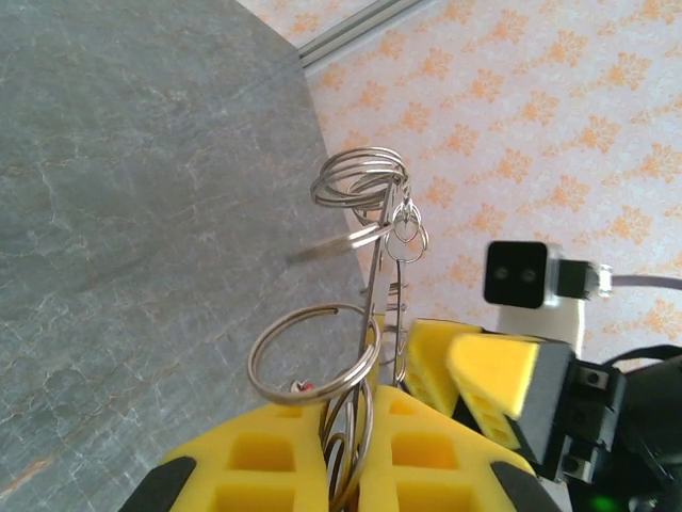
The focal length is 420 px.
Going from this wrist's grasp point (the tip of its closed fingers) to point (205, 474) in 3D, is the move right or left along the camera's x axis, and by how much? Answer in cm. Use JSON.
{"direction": "left", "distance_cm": 2.0}

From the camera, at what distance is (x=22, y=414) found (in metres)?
0.24

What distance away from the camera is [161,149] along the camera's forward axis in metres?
0.39

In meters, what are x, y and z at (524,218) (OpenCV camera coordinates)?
(0.303, -0.062, 0.669)

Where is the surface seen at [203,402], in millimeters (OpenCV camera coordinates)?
(-112, 123, 352)

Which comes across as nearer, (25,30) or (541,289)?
(541,289)

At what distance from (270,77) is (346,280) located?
1.095 feet

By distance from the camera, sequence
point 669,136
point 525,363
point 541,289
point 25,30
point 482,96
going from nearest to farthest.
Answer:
point 525,363 → point 541,289 → point 25,30 → point 669,136 → point 482,96

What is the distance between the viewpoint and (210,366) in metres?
0.37

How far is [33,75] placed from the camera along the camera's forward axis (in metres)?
0.30

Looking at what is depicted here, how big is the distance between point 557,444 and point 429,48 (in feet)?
2.27

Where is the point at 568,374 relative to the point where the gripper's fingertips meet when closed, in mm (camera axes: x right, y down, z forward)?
(118, 26, 119)

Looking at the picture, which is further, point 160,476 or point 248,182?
point 248,182

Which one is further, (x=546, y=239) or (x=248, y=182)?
(x=546, y=239)

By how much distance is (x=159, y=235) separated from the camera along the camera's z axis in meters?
0.36

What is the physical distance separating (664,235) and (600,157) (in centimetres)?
14.2

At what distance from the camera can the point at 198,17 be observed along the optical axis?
20.30 inches

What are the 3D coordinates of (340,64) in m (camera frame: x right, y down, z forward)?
(0.009, -0.369, 0.800)

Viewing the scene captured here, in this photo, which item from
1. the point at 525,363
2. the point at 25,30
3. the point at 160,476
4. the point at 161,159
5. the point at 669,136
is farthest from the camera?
the point at 669,136

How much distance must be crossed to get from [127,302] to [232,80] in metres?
0.35

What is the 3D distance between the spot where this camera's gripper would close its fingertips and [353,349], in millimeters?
535

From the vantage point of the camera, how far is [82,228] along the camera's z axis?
0.30 metres

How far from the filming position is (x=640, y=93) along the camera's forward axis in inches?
23.55

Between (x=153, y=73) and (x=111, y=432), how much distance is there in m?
0.33

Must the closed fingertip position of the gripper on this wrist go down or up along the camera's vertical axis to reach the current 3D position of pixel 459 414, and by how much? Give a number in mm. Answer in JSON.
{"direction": "down", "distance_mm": 49}

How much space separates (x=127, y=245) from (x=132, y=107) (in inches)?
5.38

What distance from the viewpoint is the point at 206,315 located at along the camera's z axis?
38.3cm
